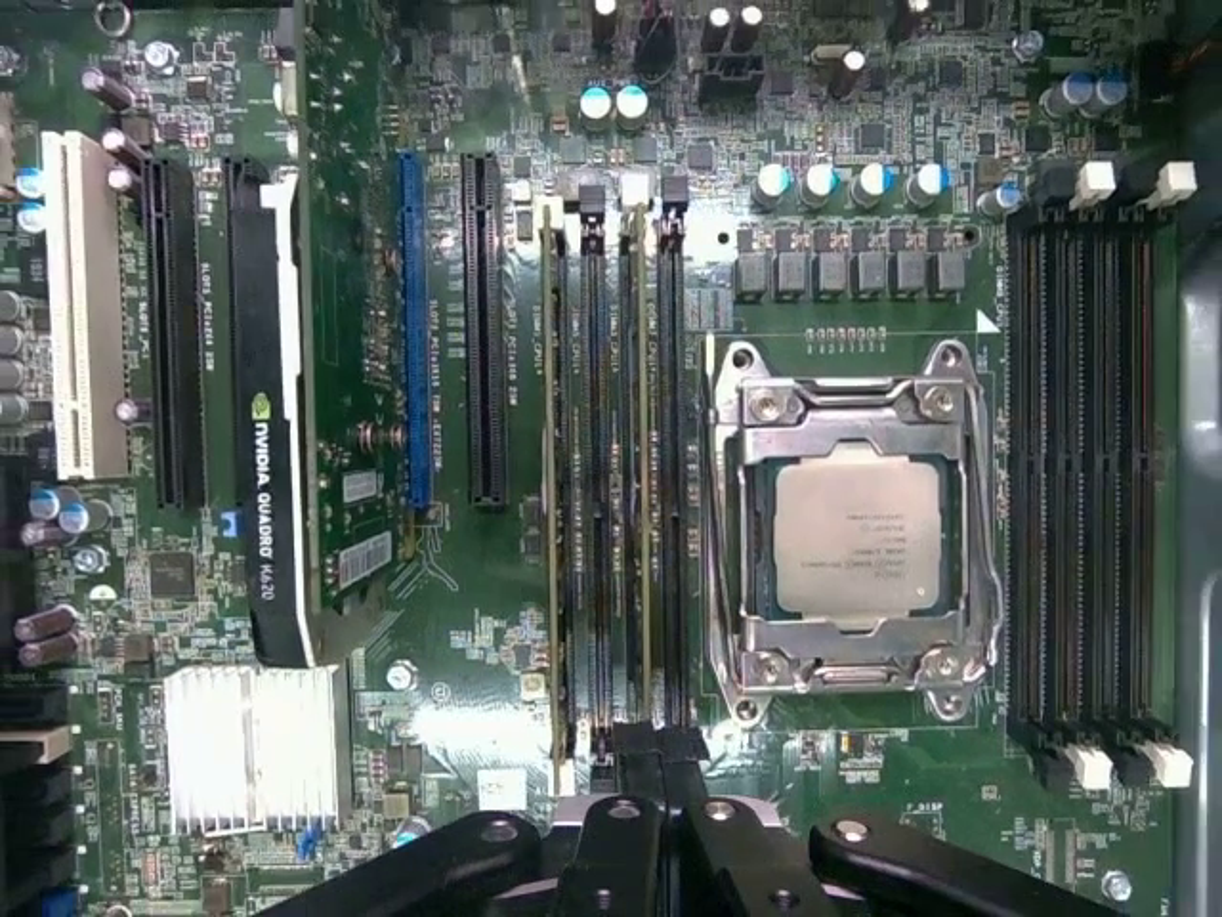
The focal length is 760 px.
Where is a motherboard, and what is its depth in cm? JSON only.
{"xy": [440, 669], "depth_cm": 20.4}
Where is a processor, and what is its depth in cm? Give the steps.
Pixel: (854, 543)
Opposite edges: (858, 446), (858, 627)
Span in the image = 627 - 446 = 181 px
True span ≈ 4.7 cm
Distance from the camera = focal length × true span / span in the image = 760 × 4.7 / 181 = 19.7 cm
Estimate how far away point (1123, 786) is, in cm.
20.6
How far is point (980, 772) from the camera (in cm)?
20.6
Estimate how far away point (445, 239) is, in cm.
20.0
